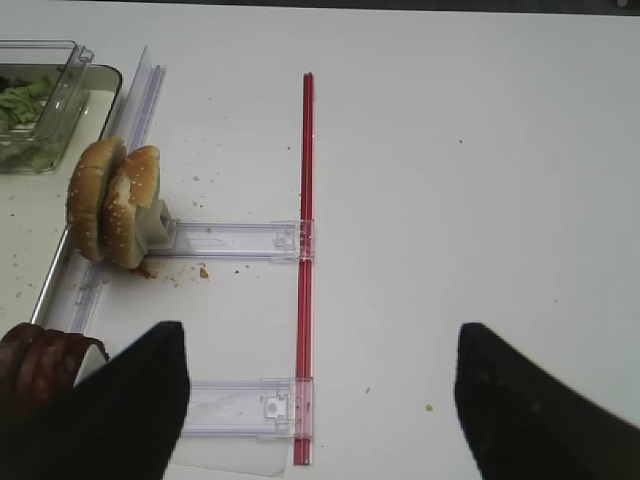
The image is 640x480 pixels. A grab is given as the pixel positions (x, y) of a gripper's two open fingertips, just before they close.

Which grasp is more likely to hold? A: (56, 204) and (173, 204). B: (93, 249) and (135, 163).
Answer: A

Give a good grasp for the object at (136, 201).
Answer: [[61, 203], [171, 190]]

